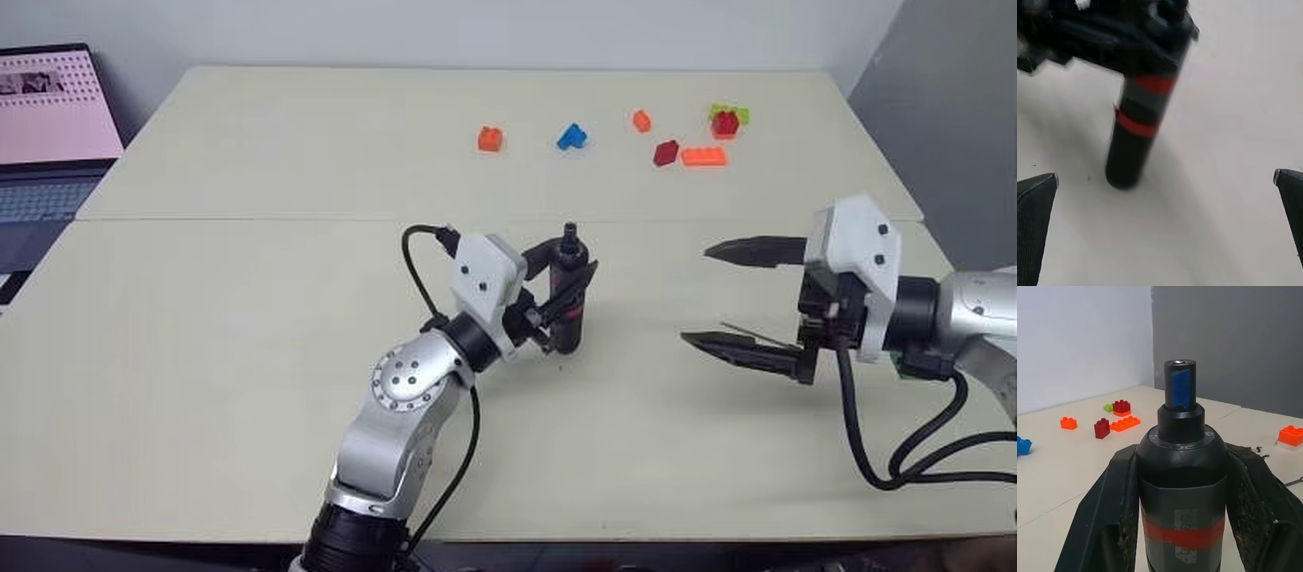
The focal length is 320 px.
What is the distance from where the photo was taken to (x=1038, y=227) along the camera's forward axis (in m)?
0.08

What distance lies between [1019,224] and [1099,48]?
0.12 m

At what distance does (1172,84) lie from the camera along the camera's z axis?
0.20m

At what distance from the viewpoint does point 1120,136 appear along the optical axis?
0.760 feet

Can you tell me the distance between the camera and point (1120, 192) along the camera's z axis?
28.1 centimetres

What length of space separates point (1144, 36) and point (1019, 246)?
0.12 meters

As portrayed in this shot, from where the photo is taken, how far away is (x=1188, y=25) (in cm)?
16.5

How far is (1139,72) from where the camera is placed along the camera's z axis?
17.3 centimetres

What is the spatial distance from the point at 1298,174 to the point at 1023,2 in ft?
0.53

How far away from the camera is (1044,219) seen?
3.48 inches

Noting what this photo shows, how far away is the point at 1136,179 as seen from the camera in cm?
26.1

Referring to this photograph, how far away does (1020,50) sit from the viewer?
19.5 centimetres

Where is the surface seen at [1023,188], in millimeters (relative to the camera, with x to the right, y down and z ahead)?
(-35, 12, 79)

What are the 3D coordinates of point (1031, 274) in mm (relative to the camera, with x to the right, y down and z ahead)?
(-32, 33, 76)

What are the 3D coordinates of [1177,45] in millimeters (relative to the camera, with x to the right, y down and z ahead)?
(8, -50, 166)
